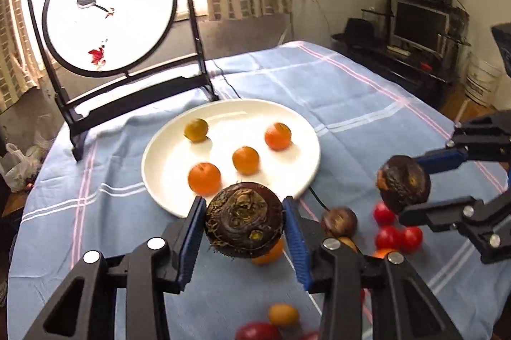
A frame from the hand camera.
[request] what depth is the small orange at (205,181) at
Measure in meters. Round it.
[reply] 0.26 m
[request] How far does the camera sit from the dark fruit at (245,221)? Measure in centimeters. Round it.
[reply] 10 cm
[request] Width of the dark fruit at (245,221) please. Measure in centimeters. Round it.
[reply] 4 cm
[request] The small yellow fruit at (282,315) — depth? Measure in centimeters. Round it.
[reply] 15 cm
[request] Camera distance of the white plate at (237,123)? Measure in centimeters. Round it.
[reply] 39 cm
